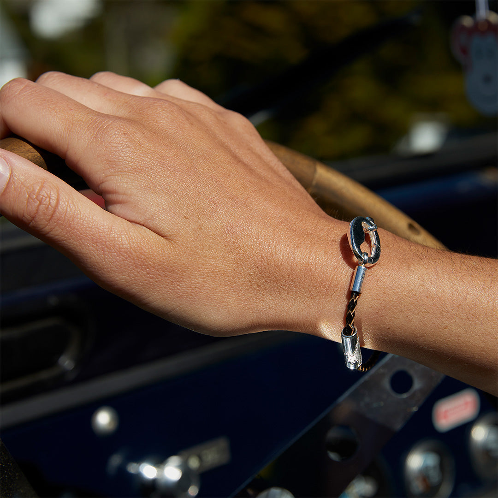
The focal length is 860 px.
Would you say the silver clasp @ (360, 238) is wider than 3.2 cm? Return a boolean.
false

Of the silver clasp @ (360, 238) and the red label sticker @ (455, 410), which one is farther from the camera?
the red label sticker

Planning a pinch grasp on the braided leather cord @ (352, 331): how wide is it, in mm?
4 mm

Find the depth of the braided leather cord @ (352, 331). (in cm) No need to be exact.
38 cm

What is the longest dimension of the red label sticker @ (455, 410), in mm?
43 mm

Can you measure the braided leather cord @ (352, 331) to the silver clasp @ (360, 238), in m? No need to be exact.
0.04 m

